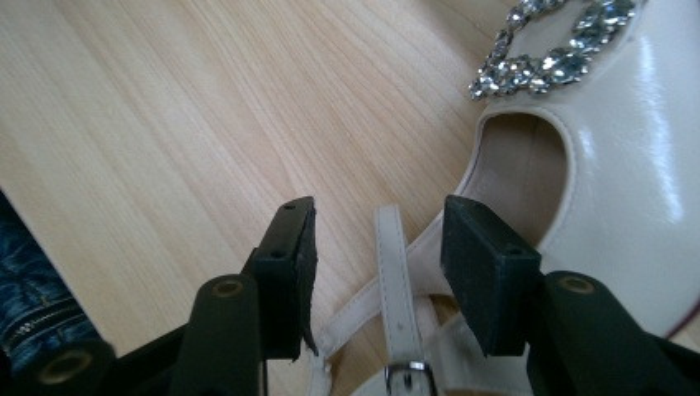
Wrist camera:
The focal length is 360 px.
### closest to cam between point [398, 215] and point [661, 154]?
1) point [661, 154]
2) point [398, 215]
1

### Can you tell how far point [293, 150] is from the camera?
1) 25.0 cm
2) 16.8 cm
2

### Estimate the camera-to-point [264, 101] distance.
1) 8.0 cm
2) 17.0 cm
2

